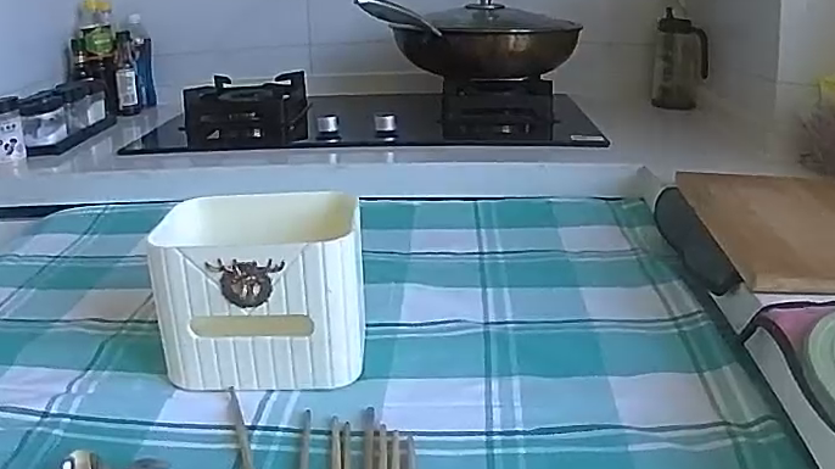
**In the picture, is the wooden cutting board near x=796, y=236 further left or further right than the cream ribbed plastic holder box near x=255, y=280?**
right

**Would the robot find the cream ribbed plastic holder box near x=255, y=280 too wide for its fingers, which open to 300 mm?**
no

